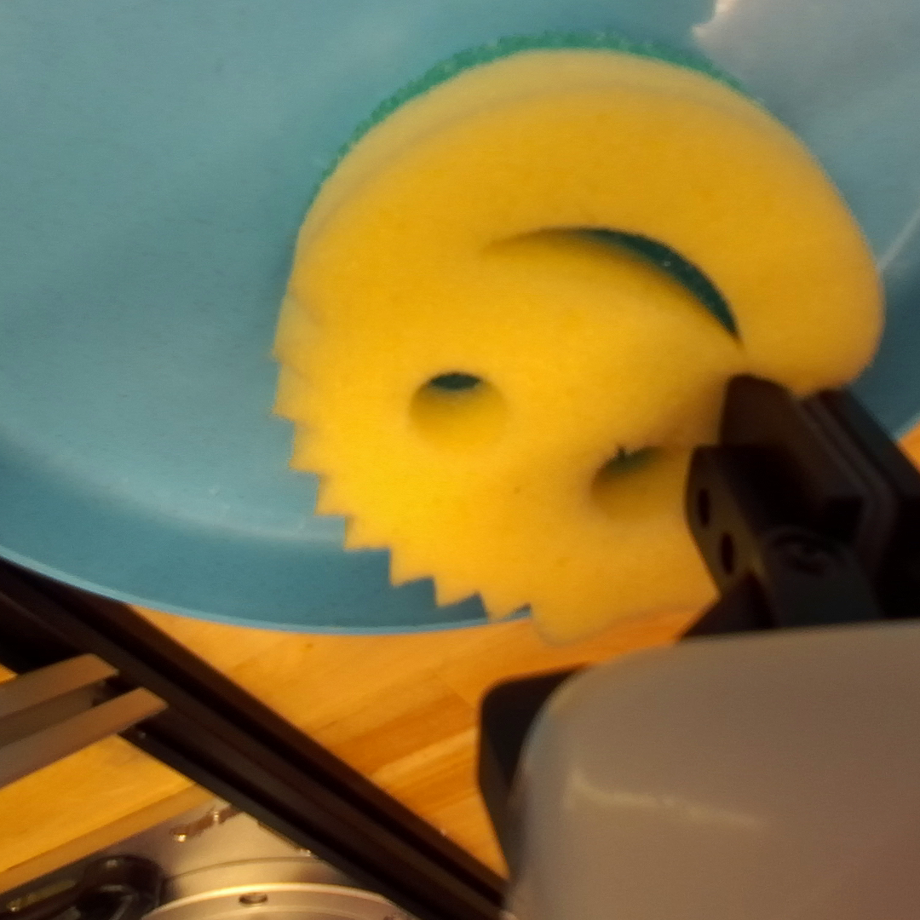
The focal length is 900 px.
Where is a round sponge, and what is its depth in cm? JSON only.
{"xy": [560, 333], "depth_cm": 14.4}
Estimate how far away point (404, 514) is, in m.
0.17
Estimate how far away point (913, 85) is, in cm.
16.0
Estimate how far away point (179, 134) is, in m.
0.16
